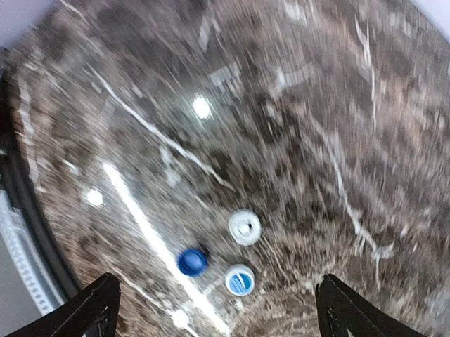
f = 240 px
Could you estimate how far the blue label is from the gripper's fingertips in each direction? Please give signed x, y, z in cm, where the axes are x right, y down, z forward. [2.4, 7.1, 15.0]
